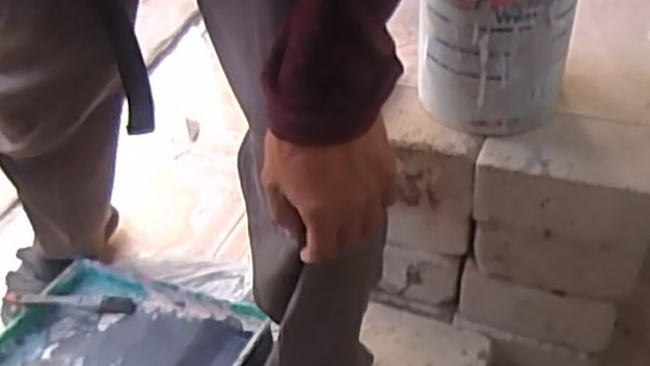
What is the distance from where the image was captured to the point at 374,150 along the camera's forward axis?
1.579 ft

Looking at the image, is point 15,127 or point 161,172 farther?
point 161,172

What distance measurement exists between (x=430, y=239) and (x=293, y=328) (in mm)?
328

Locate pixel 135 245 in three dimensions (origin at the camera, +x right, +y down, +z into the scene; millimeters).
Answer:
(-340, 113, 1296)

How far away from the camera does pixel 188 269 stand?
1.09 m

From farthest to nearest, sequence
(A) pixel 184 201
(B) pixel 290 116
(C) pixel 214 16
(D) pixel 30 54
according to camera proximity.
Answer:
(A) pixel 184 201 > (D) pixel 30 54 > (C) pixel 214 16 > (B) pixel 290 116

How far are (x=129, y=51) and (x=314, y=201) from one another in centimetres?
24.0

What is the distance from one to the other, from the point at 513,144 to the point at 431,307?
31.5 cm

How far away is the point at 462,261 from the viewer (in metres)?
0.94

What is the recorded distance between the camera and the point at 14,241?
136.8cm

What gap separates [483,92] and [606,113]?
172 millimetres

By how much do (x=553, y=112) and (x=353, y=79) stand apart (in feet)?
1.47

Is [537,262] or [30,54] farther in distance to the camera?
[537,262]

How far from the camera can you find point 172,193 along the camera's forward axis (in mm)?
1384

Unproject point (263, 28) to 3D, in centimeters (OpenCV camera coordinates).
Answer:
(-4.2, -10.5, 49.0)

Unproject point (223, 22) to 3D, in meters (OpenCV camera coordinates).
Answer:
(-0.074, -0.118, 0.530)

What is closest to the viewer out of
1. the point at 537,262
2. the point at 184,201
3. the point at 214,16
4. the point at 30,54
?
the point at 214,16

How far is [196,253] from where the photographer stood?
127.2 cm

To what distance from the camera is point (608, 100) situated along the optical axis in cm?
85.0

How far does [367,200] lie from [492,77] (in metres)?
0.33

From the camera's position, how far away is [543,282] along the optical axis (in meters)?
0.89

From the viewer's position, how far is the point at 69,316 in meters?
1.03

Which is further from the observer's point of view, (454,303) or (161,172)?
(161,172)
